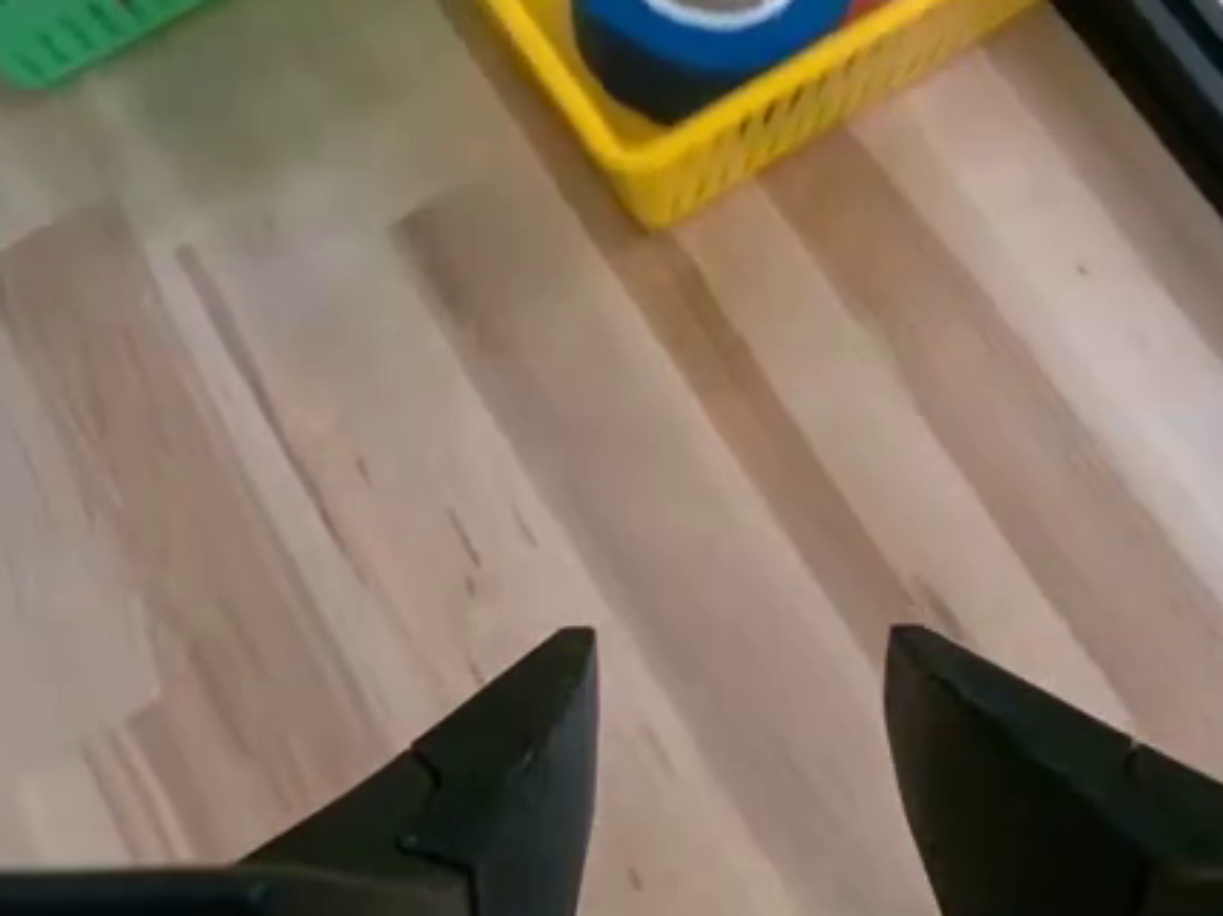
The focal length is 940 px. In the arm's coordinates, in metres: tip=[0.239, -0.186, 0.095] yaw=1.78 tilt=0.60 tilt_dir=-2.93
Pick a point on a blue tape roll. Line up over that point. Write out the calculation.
Blue tape roll: pixel (664, 61)
Going straight down, the gripper lands at: (715, 698)
Error right in the picture ≈ -0.012 m
Error up in the picture ≈ 0.120 m
Picture right, in the arm's axes = (cos(yaw), sin(yaw)) = (cos(1.78), sin(1.78)) = (-0.208, 0.978)
Picture up, in the arm's axes = (-sin(yaw), cos(yaw)) = (-0.978, -0.208)
Move = error right × picture right + error up × picture up = -0.012 × (-0.208, 0.978) + 0.120 × (-0.978, -0.208) = (-0.115, -0.037) m
New position = tip + move = (0.239, -0.186) + (-0.115, -0.037) = (0.124, -0.223) m
Distance to move = √((-0.115)² + (-0.037)²) = 0.121 m
Lined up before moving (within 0.02 m)? 0.121 ≥ 0.02, so no
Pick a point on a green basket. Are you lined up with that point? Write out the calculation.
Green basket: pixel (33, 30)
Going straight down, the gripper lands at: (715, 698)
Error right in the picture ≈ -0.159 m
Error up in the picture ≈ 0.148 m
Picture right, in the arm's axes = (cos(yaw), sin(yaw)) = (cos(1.78), sin(1.78)) = (-0.208, 0.978)
Picture up, in the arm's axes = (-sin(yaw), cos(yaw)) = (-0.978, -0.208)
Move = error right × picture right + error up × picture up = -0.159 × (-0.208, 0.978) + 0.148 × (-0.978, -0.208) = (-0.112, -0.186) m
New position = tip + move = (0.239, -0.186) + (-0.112, -0.186) = (0.127, -0.372) m
Distance to move = √((-0.112)² + (-0.186)²) = 0.217 m
Lined up (within 0.02 m)? 0.217 ≥ 0.02, so no
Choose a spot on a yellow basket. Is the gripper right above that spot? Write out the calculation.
Yellow basket: pixel (670, 167)
Going straight down, the gripper lands at: (715, 698)
Error right in the picture ≈ -0.011 m
Error up in the picture ≈ 0.106 m
Picture right, in the arm's axes = (cos(yaw), sin(yaw)) = (cos(1.78), sin(1.78)) = (-0.208, 0.978)
Picture up, in the arm's axes = (-sin(yaw), cos(yaw)) = (-0.978, -0.208)
Move = error right × picture right + error up × picture up = -0.011 × (-0.208, 0.978) + 0.106 × (-0.978, -0.208) = (-0.101, -0.033) m
New position = tip + move = (0.239, -0.186) + (-0.101, -0.033) = (0.138, -0.219) m
Distance to move = √((-0.101)² + (-0.033)²) = 0.106 m
Lined up (within 0.02 m)? 0.106 ≥ 0.02, so no
